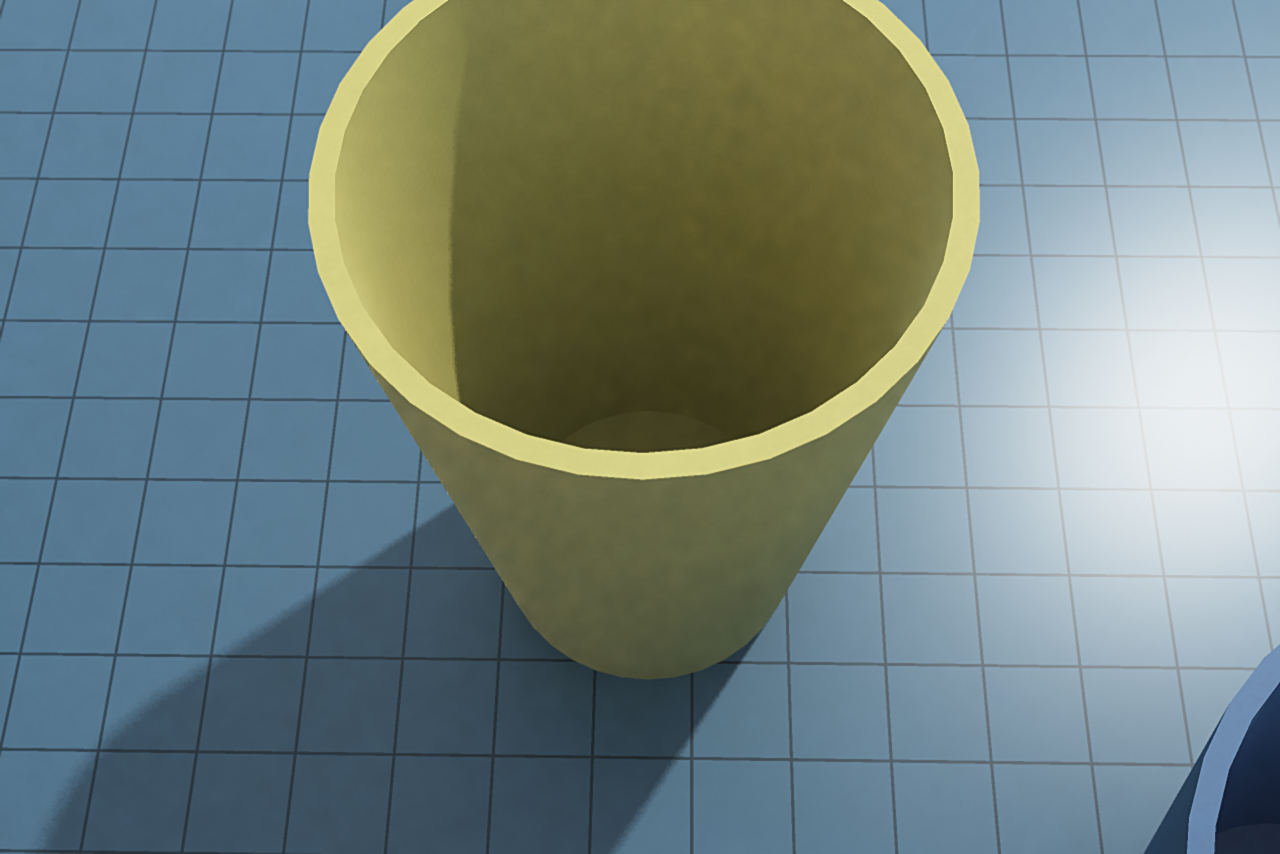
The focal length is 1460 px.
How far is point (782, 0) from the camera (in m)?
0.19
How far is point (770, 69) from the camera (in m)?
0.20
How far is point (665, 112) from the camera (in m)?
0.21
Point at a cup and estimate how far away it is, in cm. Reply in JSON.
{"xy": [644, 286], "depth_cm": 24.5}
